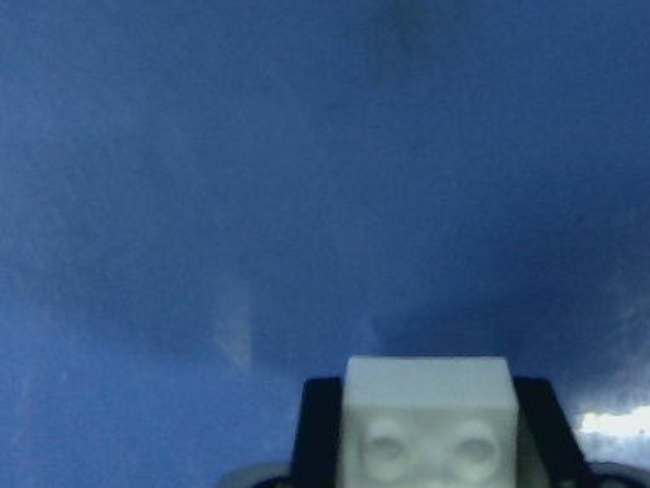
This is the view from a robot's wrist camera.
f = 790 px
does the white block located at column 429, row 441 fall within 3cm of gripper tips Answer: Yes.
